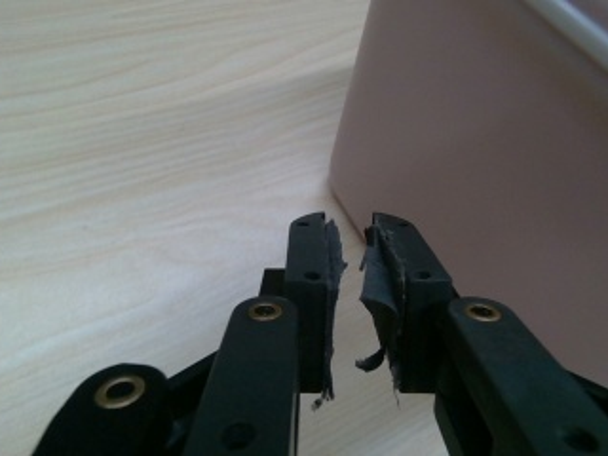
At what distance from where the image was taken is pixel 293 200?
0.205 m

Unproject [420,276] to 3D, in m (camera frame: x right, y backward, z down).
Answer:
(0.023, -0.080, 0.009)

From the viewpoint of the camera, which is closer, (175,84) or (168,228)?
(168,228)

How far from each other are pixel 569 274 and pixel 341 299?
0.311 feet

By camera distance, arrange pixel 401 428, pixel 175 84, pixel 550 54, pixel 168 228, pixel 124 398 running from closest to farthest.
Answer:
pixel 124 398 < pixel 550 54 < pixel 401 428 < pixel 168 228 < pixel 175 84

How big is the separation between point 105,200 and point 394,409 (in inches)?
6.09

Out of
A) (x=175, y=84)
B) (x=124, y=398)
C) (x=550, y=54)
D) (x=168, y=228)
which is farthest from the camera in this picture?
(x=175, y=84)

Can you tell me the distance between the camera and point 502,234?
117 millimetres

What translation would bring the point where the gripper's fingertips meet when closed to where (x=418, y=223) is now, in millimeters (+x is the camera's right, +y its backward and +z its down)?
(29, -35, -9)

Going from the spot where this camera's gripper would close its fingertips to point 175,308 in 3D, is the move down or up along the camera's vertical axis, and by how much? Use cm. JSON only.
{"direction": "down", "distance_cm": 2.5}

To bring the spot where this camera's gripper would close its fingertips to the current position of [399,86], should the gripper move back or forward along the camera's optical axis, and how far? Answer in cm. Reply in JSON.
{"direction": "forward", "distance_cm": 2.5}

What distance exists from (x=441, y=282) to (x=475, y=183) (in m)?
0.056

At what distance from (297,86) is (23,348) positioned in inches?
7.49

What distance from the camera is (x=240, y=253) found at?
0.609 ft

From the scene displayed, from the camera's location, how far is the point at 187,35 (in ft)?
0.859

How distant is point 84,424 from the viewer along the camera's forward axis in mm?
54

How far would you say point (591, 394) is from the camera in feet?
0.194

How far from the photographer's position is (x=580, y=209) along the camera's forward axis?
0.094m

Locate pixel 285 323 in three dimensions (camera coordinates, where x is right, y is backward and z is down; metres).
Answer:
(-0.003, -0.069, 0.016)

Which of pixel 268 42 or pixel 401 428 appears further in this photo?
pixel 268 42

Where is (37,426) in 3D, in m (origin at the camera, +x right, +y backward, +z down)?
(-0.091, -0.142, 0.068)

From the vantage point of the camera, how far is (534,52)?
0.090 meters

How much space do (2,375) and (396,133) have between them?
0.165 meters

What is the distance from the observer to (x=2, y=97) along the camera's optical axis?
8.50 inches

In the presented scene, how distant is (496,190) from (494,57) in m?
0.035

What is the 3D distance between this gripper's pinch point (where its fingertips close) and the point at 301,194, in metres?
0.098

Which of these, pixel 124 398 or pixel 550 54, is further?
pixel 550 54
